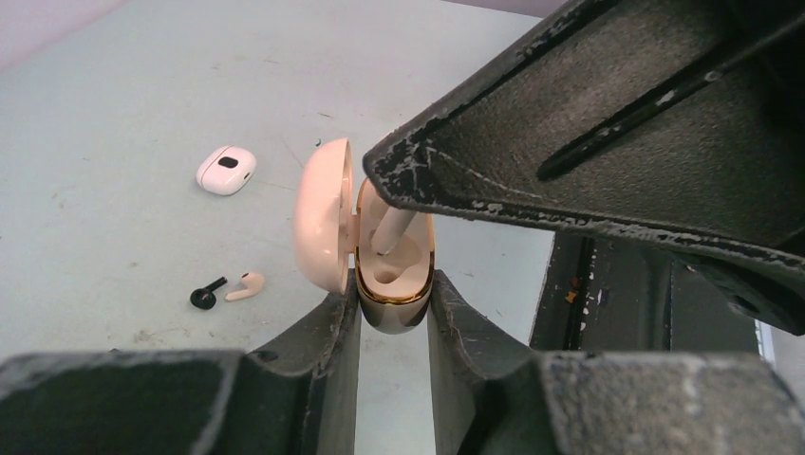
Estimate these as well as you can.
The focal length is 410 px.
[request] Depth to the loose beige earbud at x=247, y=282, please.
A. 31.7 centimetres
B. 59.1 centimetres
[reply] A. 31.7 centimetres
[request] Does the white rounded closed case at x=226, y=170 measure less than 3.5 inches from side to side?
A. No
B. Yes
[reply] B. Yes
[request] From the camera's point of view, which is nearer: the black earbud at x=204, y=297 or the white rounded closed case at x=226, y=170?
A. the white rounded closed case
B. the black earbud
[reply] B. the black earbud
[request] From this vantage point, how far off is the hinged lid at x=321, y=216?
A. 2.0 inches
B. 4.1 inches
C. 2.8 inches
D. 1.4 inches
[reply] B. 4.1 inches
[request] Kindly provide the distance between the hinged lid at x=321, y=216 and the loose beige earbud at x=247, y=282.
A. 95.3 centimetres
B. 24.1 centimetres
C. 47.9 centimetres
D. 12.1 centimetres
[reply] B. 24.1 centimetres
